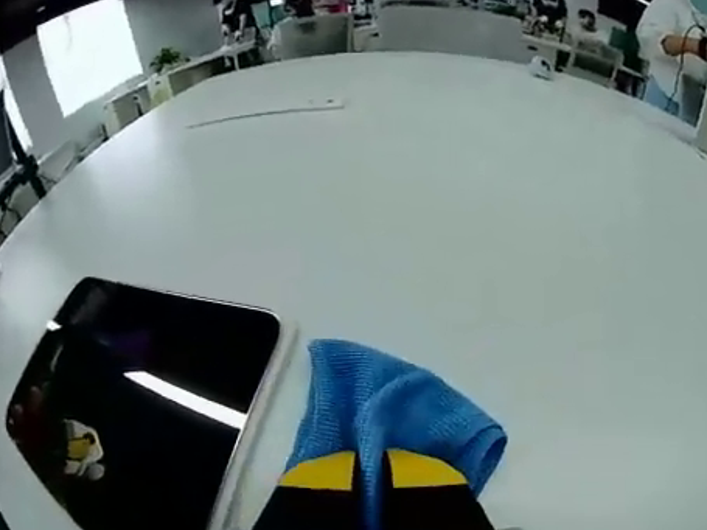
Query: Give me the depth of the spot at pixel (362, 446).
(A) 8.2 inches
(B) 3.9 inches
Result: (B) 3.9 inches
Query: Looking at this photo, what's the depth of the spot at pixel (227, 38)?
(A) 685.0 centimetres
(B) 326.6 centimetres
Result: (B) 326.6 centimetres
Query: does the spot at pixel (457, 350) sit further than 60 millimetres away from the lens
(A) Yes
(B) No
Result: (A) Yes
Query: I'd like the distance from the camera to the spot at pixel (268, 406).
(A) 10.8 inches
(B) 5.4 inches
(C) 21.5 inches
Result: (B) 5.4 inches
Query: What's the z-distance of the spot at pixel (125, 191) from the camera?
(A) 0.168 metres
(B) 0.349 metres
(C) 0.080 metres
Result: (B) 0.349 metres
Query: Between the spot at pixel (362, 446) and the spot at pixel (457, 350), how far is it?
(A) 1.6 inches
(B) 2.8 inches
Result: (B) 2.8 inches
